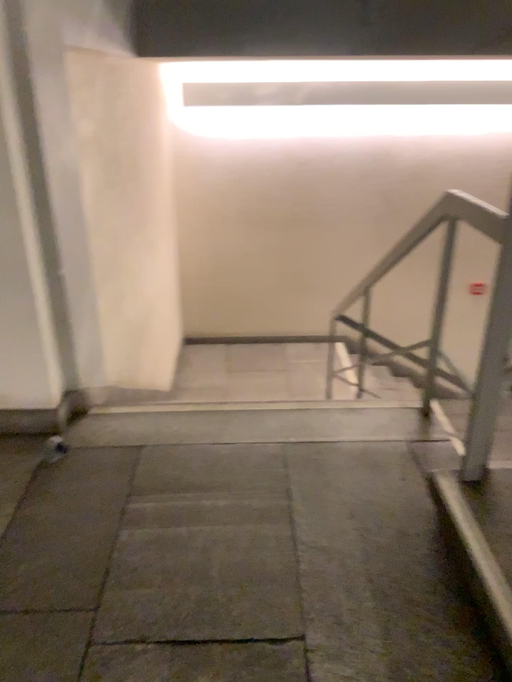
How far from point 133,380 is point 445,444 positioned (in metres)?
1.89

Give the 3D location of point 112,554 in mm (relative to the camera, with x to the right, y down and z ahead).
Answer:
(-433, 669, 1731)

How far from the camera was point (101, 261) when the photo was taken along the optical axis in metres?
2.45

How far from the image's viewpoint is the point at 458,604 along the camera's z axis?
1547 mm

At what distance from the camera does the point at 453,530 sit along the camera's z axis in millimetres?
1733

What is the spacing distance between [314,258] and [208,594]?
2.33 metres

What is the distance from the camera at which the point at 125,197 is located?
3094 mm

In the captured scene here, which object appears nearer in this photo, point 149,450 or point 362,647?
point 362,647

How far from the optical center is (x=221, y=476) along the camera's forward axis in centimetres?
208

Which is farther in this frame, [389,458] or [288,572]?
[389,458]

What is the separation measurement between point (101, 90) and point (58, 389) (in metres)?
1.28

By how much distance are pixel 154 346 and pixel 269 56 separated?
2.22m

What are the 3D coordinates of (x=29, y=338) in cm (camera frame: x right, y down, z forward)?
(-90, 2, 228)

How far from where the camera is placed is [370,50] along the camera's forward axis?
158 inches

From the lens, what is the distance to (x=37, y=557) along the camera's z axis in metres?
1.73

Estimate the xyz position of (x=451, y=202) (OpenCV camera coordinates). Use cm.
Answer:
(75, -50, 219)

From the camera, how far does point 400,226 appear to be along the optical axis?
277 cm

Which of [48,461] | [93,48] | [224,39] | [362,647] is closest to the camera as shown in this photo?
[362,647]

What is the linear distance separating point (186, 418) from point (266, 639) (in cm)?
110

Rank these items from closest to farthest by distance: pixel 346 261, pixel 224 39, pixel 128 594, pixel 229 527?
1. pixel 128 594
2. pixel 229 527
3. pixel 346 261
4. pixel 224 39

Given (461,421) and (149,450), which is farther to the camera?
(461,421)

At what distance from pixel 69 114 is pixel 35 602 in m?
1.63

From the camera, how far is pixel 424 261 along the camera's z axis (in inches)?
112
